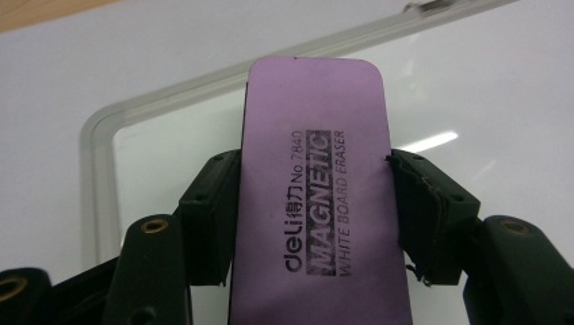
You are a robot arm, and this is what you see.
Which is further off, point <263, 179> or point <525, 18>? -> Point <525, 18>
Between the purple eraser and point <76, 161>, what's closest to the camera? -> The purple eraser
quick q: point <561, 186> under 300 millimetres from the cam? -> Yes
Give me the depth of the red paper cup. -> I can't answer that: there isn't a red paper cup in the photo.
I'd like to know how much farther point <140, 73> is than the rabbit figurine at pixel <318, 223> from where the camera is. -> No rabbit figurine in view, so I can't say.
